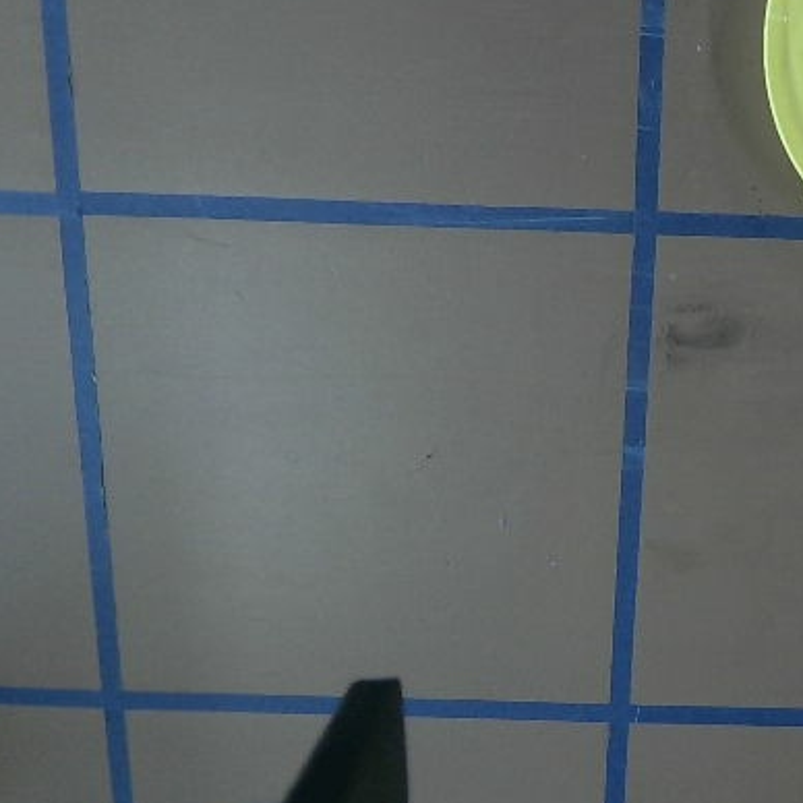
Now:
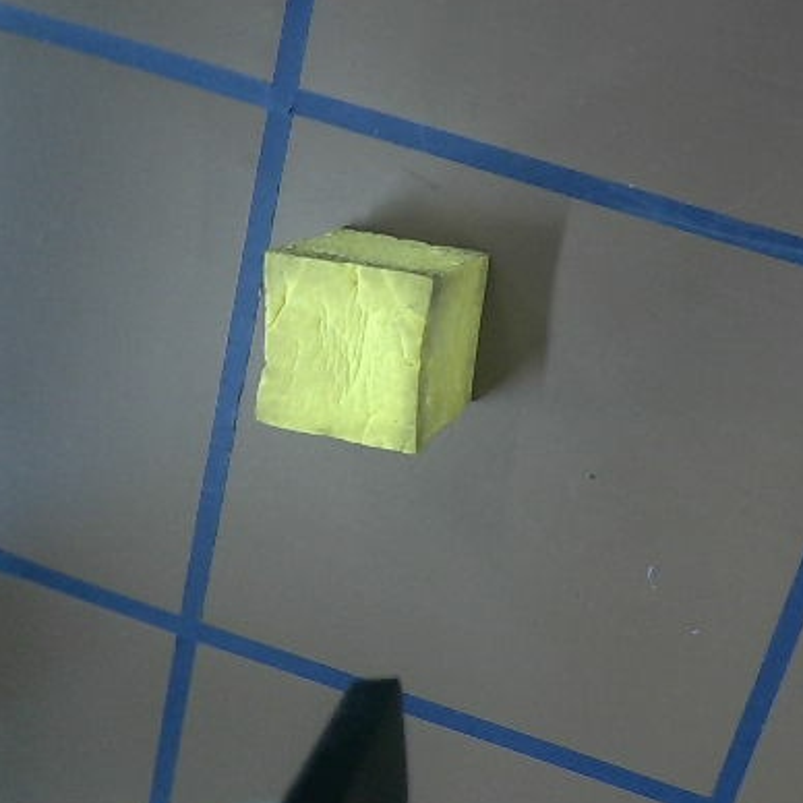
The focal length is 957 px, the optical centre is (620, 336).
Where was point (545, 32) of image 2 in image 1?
[280, 92]
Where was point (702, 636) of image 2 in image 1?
[562, 565]
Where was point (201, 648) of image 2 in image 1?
[130, 715]
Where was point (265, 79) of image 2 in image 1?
[49, 191]
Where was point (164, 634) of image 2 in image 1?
[92, 712]
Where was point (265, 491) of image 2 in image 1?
[149, 553]
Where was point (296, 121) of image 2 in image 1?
[87, 220]
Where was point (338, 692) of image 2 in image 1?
[264, 714]
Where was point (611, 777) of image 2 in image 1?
[523, 713]
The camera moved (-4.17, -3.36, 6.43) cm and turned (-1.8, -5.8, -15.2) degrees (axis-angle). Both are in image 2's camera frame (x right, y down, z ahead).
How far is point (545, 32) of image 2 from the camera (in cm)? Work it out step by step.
Match in image 1: (280, 92)
Lens distortion: small
With the camera's turn undone = (280, 92) rotated by (1.8, 5.8, 15.2) degrees = (459, 0)
Shift in x = 459 - 545 = -86 px
Pixels from centre = 459 - 620 = -161 px
Depth = (focal length · move right - pixels from centre · move ahead) / shift = (957 · (-4.17) - (-161) · 6.43) / (-86) = (-3990.69 - (-1035.23)) / (-86) = -2955.46 / (-86) = 34.4 cm
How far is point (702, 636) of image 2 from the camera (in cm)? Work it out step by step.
Match in image 1: (562, 565)
Lens distortion: small
With the camera's turn undone = (562, 565) rotated by (1.8, 5.8, 15.2) degrees = (604, 523)
Shift in y = 523 - 636 = -113 px
Pixels from centre = 523 - 336 = 187 px
Depth = (focal length · move down - pixels from centre · move ahead) / shift = (957 · (-3.36) - 187 · 6.43) / (-113) = (-3215.52 - 1202.41) / (-113) = -4417.93 / (-113) = 39.1 cm
